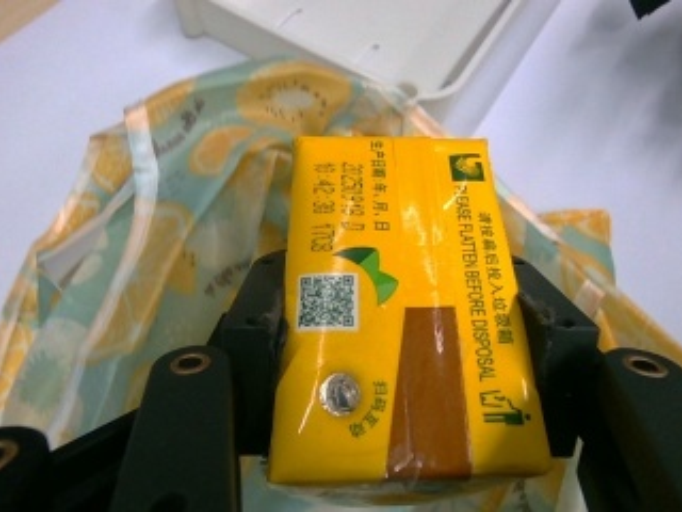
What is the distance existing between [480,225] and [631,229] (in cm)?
21.5

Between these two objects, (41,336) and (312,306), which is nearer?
(312,306)

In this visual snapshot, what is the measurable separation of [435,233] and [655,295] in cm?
21.3

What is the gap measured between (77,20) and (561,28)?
341mm

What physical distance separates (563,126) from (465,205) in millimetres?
237

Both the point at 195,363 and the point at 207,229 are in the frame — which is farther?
the point at 207,229

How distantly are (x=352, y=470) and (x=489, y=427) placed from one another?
0.022 meters

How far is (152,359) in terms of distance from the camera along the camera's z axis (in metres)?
0.147

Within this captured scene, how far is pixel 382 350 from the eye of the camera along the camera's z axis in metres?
0.076

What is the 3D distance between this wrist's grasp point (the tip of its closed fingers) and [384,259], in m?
0.029

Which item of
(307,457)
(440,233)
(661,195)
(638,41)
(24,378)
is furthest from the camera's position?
(638,41)

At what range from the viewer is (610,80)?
12.05 inches

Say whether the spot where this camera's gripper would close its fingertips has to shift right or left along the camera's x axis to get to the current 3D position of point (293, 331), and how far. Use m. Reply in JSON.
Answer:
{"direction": "left", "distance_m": 0.019}

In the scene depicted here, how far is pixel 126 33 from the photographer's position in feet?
1.040

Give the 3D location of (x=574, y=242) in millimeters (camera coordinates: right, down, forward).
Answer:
(114, -7, 223)

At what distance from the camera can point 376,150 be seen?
10.0cm

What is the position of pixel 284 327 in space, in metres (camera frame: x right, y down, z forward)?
(-0.009, 0.012, 0.078)

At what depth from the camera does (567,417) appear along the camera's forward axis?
0.075 m

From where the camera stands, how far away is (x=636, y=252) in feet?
0.823

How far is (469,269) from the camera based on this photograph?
0.085 meters

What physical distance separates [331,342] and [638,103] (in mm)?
316

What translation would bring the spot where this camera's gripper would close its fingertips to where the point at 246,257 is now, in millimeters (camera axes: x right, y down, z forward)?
(-47, -7, 61)

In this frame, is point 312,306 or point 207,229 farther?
point 207,229

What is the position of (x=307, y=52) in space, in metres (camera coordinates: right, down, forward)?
(-0.019, -0.117, 0.265)

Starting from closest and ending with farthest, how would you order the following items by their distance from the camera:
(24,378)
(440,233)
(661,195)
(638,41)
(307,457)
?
1. (307,457)
2. (440,233)
3. (24,378)
4. (661,195)
5. (638,41)

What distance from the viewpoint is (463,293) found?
3.25 inches

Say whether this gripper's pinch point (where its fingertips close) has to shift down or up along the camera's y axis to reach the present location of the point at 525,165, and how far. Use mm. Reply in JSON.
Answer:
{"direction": "up", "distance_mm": 62}
